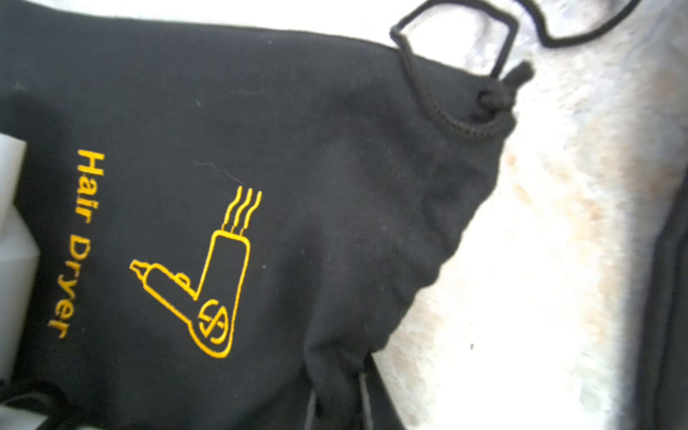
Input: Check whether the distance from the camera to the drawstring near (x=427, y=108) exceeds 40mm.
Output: Yes.
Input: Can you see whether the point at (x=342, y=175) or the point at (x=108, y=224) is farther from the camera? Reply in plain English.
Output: My answer is the point at (x=108, y=224).
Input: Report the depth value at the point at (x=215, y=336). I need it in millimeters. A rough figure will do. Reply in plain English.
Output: It's 104mm away.
